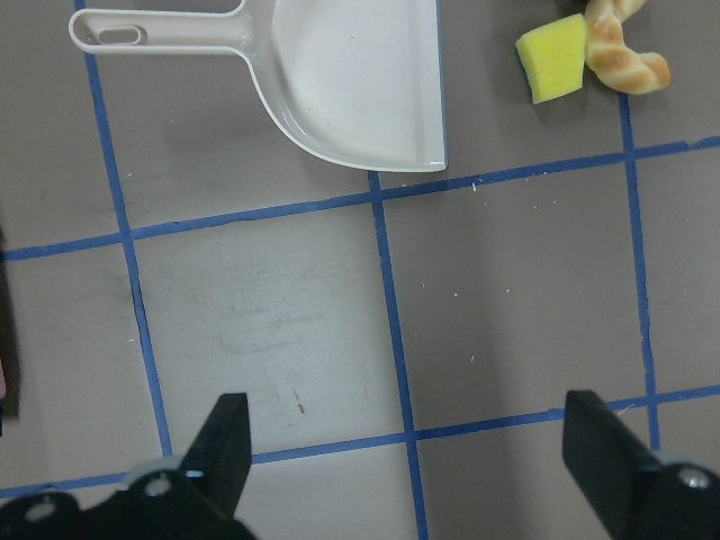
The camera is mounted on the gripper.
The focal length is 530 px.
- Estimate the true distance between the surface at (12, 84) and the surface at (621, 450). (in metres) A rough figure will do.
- 0.57 metres
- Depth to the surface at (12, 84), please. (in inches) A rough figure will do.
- 19 inches
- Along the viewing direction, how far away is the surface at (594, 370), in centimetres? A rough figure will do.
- 52 centimetres
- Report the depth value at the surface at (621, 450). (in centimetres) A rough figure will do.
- 11 centimetres
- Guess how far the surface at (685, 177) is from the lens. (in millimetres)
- 499 millimetres
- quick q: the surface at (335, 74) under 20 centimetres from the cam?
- No
